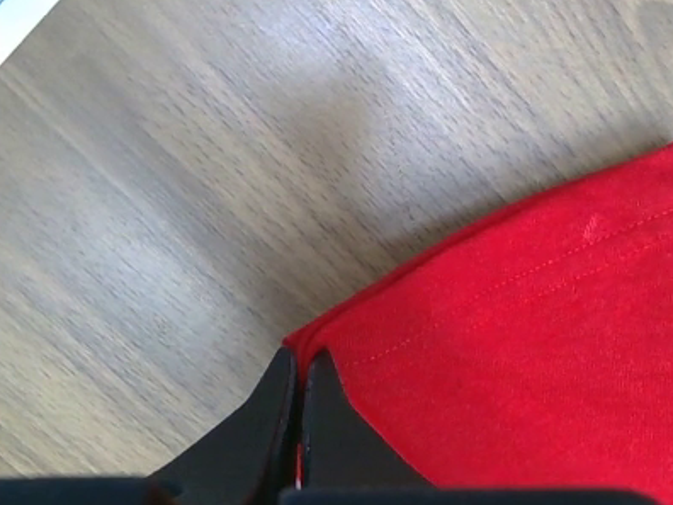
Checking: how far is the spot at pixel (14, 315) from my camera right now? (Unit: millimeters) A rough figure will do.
175 millimeters

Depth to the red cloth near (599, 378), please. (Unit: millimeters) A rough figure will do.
173 millimeters

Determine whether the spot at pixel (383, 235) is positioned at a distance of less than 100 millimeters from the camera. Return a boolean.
false

